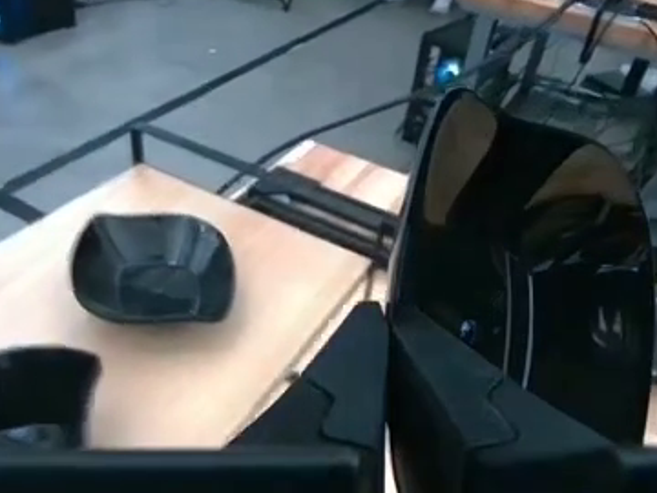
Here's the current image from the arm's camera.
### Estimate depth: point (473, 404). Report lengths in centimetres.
6.8 cm

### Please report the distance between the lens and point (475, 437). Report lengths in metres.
0.062 m

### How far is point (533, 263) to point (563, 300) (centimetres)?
1.2 cm

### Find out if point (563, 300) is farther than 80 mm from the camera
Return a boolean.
true

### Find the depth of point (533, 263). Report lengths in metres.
0.158 m

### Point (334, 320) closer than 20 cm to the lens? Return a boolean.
false

